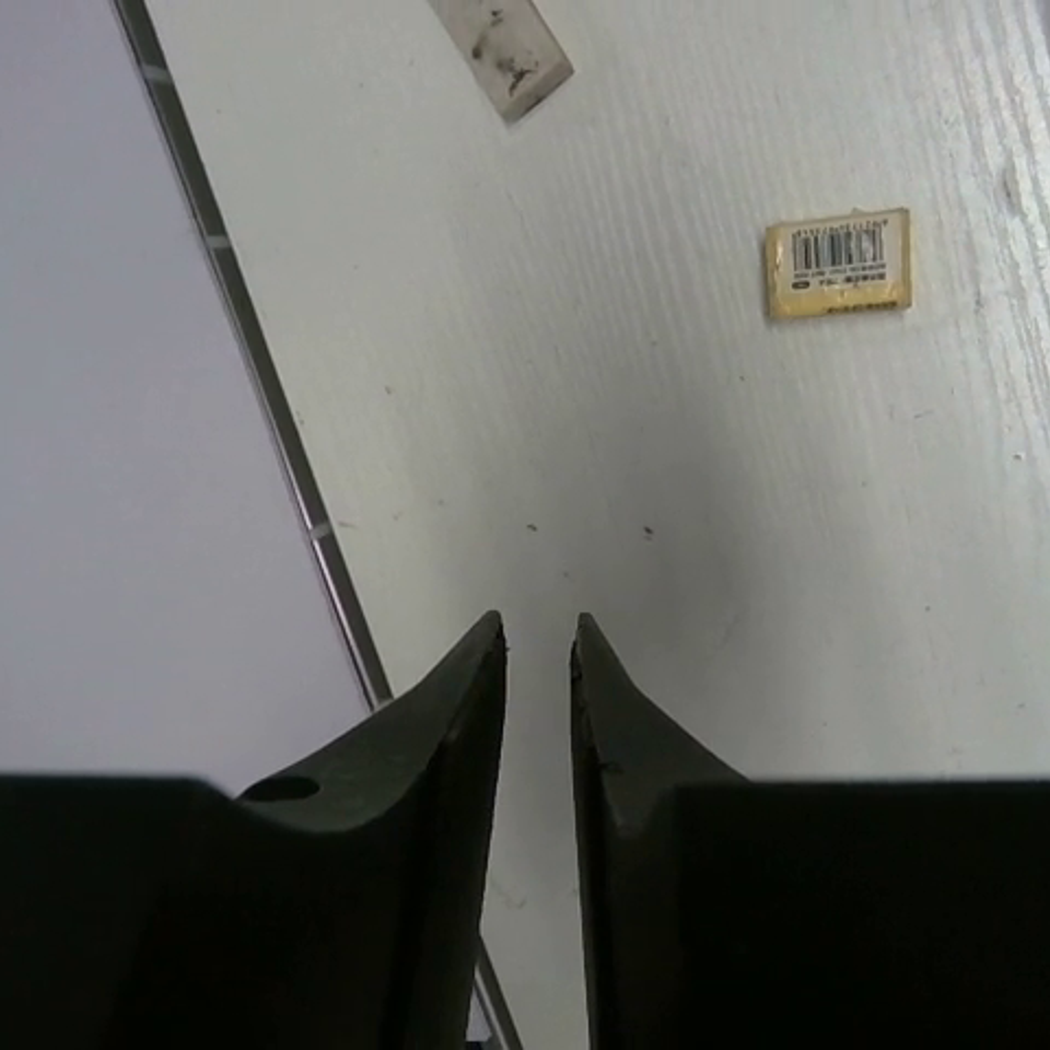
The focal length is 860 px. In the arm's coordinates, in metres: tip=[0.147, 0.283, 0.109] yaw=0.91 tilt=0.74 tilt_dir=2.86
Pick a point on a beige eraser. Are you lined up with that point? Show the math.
Beige eraser: pixel (838, 263)
Spot straight below the gripper: (664, 529)
Gap right in the picture: about 0.042 m
Gap up in the picture: about 0.070 m
Picture right, in the arm's axes = (cos(yaw), sin(yaw)) = (cos(0.91), sin(0.91)) = (0.614, 0.790)
Picture up, in the arm's axes = (-sin(yaw), cos(yaw)) = (-0.790, 0.614)
Move = gap right * picture right + gap up * picture up = 0.042 * (0.614, 0.790) + 0.070 * (-0.790, 0.614) = (-0.030, 0.076) m
Target = tip + move = (0.147, 0.283) + (-0.030, 0.076) = (0.117, 0.359) m
Distance to move = sqrt((-0.030)^2 + 0.076^2) = 0.082 m
Lined up (within 0.02 m)? 0.082 >= 0.02, so no
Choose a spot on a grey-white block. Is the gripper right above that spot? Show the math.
Grey-white block: pixel (504, 49)
Spot straight below the gripper: (664, 529)
Gap right in the picture: about -0.042 m
Gap up in the picture: about 0.124 m
Picture right, in the arm's axes = (cos(yaw), sin(yaw)) = (cos(0.91), sin(0.91)) = (0.614, 0.790)
Picture up, in the arm's axes = (-sin(yaw), cos(yaw)) = (-0.790, 0.614)
Move = gap right * picture right + gap up * picture up = -0.042 * (0.614, 0.790) + 0.124 * (-0.790, 0.614) = (-0.124, 0.043) m
Target = tip + move = (0.147, 0.283) + (-0.124, 0.043) = (0.023, 0.326) m
Distance to move = sqrt((-0.124)^2 + 0.043^2) = 0.131 m
Lined up (within 0.02 m)? 0.131 >= 0.02, so no
